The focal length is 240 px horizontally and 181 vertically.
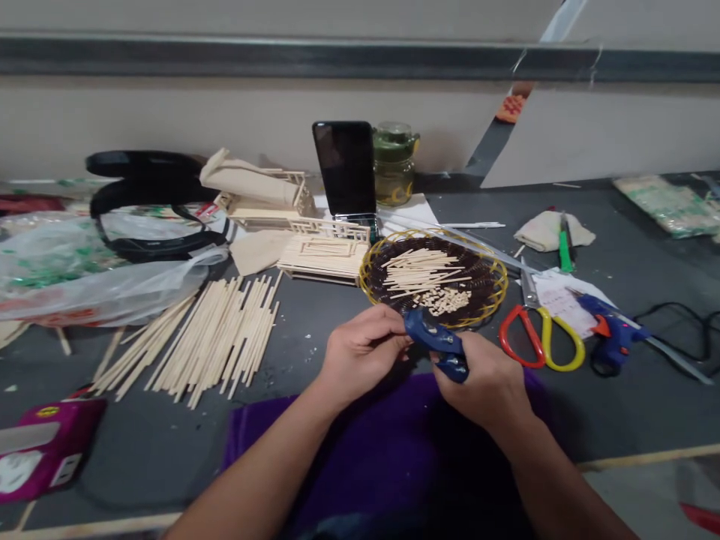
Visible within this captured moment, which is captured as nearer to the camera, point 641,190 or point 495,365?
point 495,365

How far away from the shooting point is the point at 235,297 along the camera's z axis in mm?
387

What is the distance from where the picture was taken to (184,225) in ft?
1.520

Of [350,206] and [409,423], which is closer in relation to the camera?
[409,423]

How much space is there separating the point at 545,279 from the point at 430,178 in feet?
1.260

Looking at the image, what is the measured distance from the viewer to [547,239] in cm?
39.4

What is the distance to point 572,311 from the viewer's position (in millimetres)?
330

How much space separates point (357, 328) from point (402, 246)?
224 mm

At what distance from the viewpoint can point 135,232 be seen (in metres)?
0.439

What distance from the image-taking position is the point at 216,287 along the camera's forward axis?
402 mm

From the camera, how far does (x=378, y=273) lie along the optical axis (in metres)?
0.369

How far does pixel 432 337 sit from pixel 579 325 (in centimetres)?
28.0

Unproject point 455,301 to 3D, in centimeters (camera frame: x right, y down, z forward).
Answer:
(14.3, 6.2, 33.5)

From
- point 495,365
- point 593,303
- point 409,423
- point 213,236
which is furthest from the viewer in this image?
point 213,236

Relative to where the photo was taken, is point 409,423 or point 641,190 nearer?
point 409,423

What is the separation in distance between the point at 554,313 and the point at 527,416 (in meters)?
0.214

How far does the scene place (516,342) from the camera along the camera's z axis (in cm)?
30.7

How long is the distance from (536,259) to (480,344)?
279 millimetres

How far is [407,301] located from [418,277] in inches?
2.07

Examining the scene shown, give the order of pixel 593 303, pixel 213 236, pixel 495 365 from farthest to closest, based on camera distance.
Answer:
pixel 213 236, pixel 593 303, pixel 495 365

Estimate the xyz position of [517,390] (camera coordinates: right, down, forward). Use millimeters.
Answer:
(155, 156, 213)

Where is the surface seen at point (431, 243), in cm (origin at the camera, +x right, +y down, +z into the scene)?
(12.3, -6.0, 39.3)

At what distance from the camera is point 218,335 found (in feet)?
1.159
